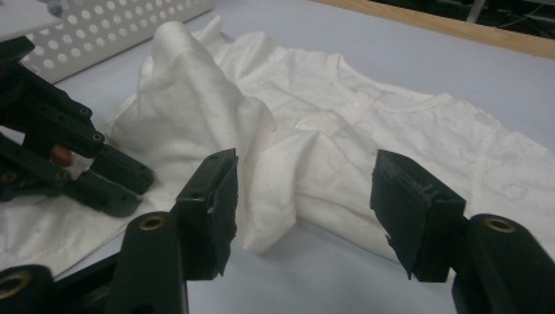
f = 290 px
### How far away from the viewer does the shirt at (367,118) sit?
25.3 centimetres

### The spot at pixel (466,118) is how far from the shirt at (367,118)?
8.3 centimetres

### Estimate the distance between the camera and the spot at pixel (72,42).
31.5 centimetres

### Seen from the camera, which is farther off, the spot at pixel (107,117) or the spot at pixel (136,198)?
The spot at pixel (107,117)

